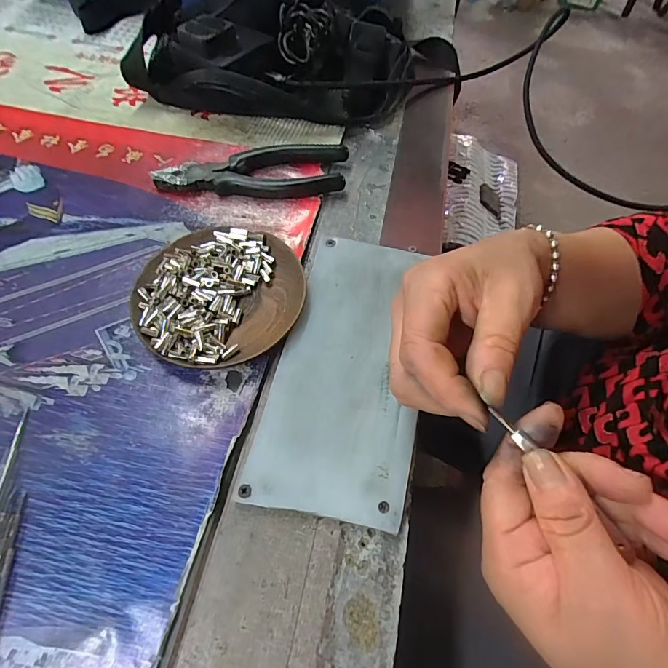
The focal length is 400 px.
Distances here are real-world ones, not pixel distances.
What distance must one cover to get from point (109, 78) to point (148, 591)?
47.5 centimetres

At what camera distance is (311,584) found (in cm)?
21.1

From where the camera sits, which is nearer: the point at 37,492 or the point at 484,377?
the point at 484,377

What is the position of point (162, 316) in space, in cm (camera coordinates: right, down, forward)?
(-11.3, -1.2, 26.6)

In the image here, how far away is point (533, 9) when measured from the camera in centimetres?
185.9

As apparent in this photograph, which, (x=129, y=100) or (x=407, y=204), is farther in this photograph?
(x=129, y=100)

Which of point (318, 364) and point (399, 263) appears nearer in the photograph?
point (318, 364)

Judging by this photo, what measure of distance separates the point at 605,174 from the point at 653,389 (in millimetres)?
1378

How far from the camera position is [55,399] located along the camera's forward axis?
25.6cm

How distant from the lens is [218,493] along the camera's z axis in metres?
0.228

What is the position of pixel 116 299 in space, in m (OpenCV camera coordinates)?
(-0.158, -0.025, 0.294)

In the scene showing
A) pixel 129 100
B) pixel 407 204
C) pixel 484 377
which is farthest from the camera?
pixel 129 100

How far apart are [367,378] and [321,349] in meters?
0.036

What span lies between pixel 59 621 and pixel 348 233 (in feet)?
0.987

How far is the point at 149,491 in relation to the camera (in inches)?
9.10

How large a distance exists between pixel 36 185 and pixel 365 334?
31.1cm

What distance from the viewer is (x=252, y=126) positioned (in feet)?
1.292

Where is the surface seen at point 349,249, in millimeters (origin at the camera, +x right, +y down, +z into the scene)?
(12, -66, 315)

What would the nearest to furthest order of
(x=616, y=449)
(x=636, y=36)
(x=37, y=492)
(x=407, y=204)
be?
(x=37, y=492) < (x=616, y=449) < (x=407, y=204) < (x=636, y=36)

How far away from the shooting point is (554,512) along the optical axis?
17.0 centimetres

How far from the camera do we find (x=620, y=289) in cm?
29.4

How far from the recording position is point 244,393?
0.260m

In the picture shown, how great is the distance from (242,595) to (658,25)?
109.92 inches
